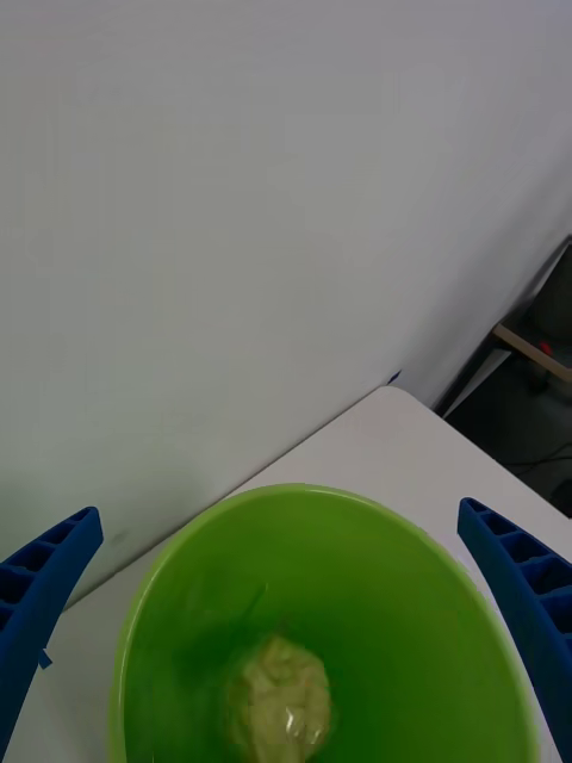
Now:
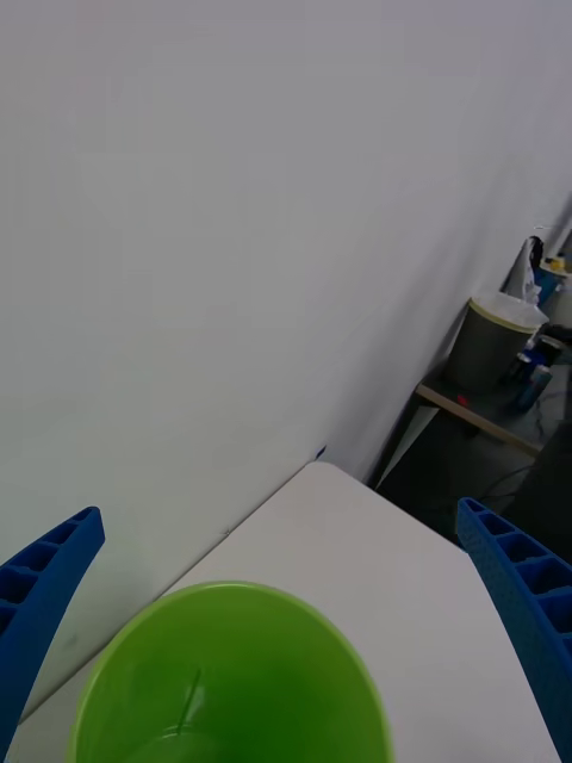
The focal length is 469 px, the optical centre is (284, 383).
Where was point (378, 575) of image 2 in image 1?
[451, 514]
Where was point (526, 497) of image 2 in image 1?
out of view
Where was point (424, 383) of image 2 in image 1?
[504, 323]
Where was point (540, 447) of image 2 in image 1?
out of view
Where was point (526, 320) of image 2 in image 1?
out of view
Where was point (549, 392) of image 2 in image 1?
out of view
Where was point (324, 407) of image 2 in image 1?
[410, 323]
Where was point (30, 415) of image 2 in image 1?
[89, 227]
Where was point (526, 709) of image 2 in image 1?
out of view
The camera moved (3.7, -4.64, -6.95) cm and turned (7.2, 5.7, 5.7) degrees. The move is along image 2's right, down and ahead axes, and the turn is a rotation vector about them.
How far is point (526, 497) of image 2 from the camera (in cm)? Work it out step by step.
In image 1: out of view, so can't triangulate
Depth by eye ≈ 97.0 cm
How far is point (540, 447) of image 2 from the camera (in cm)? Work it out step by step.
In image 1: out of view, so can't triangulate
Depth by eye ≈ 124.5 cm
